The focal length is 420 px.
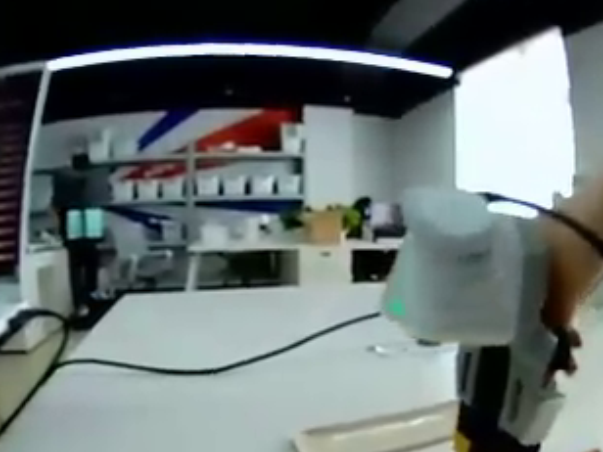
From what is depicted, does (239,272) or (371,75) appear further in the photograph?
(371,75)

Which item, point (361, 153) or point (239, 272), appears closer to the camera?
point (239, 272)

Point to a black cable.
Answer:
(214, 370)

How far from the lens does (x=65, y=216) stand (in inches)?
134.51

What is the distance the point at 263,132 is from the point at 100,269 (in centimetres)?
266.7

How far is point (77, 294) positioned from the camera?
3584 millimetres

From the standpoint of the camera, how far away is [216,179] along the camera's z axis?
16.226 feet

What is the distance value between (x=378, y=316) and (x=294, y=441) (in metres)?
0.490

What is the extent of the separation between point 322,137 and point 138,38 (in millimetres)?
2706

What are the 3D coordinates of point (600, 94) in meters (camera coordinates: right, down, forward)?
(2.141, -1.089, 2.327)

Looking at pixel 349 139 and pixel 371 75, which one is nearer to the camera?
pixel 371 75

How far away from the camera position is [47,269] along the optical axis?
3.142 m

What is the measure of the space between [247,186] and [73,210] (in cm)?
223.9

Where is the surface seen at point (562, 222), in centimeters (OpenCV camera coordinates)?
(12.3, -0.7, 16.7)

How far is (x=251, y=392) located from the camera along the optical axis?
16.34 inches

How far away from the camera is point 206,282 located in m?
3.987

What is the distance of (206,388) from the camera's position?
42.6cm

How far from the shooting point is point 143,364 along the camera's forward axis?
1.614 feet
